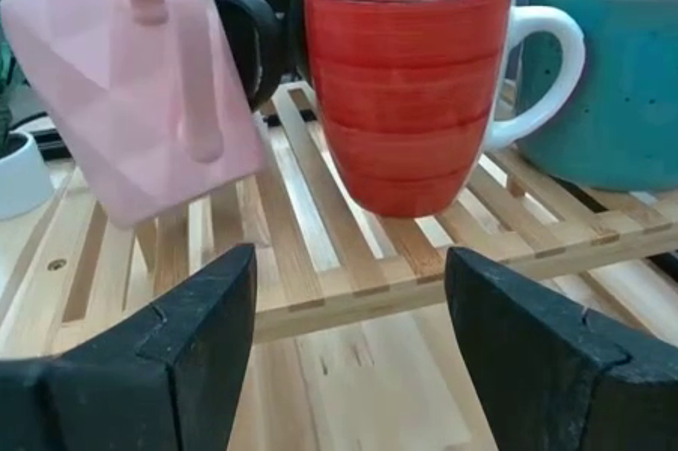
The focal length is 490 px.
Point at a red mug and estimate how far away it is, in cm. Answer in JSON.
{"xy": [408, 84], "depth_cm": 19.2}
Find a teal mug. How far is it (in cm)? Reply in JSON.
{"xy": [656, 53], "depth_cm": 20.5}
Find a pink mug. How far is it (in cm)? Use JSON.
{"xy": [130, 75], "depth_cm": 17.9}
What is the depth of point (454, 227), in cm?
24.2
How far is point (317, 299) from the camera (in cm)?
20.9
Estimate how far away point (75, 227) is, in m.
0.270
